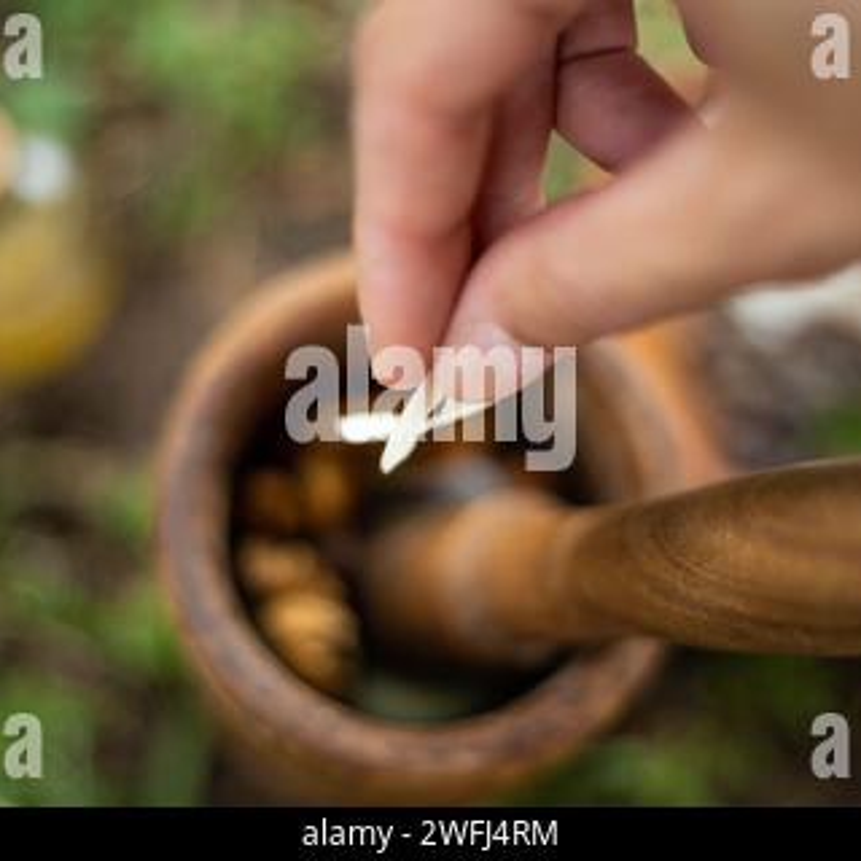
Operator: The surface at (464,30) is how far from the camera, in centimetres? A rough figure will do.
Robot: In this image, the depth of the surface at (464,30) is roughly 42 centimetres.
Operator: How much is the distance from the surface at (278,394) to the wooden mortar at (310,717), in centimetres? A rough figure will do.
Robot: Measured point to point, the surface at (278,394) and the wooden mortar at (310,717) are 8 centimetres apart.
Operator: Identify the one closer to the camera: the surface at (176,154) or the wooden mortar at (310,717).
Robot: In the depth comparison of the surface at (176,154) and the wooden mortar at (310,717), the closer one is the wooden mortar at (310,717).
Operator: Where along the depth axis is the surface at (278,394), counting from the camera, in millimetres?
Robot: The distance between the lens and the surface at (278,394) is 530 millimetres.
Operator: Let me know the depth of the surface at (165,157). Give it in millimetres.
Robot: From where the picture was taken, the surface at (165,157) is about 696 millimetres away.
